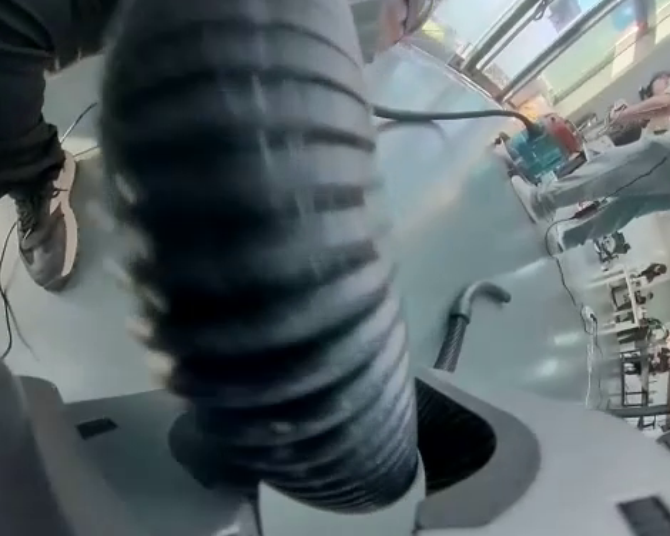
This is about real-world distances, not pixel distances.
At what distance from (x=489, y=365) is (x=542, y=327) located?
449 mm

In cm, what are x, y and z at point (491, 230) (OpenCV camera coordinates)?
(57.4, -14.1, 66.9)

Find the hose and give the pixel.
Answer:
(255,237)

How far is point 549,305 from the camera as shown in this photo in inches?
27.81

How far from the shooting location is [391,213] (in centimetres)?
50.9

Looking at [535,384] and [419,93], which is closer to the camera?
[535,384]

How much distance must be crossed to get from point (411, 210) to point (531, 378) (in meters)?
0.726

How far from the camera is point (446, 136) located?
78.3 centimetres

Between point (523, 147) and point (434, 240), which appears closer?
point (434, 240)

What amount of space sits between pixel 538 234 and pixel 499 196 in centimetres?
37.1

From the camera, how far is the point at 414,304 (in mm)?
456

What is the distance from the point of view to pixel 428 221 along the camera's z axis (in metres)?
0.550

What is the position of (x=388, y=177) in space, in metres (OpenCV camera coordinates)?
(0.145, -0.250, 0.552)

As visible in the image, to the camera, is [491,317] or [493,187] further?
[493,187]

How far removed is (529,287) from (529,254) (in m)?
0.188

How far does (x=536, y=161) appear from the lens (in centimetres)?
83.8

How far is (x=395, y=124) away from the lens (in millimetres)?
663

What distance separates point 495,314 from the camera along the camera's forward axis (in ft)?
1.783
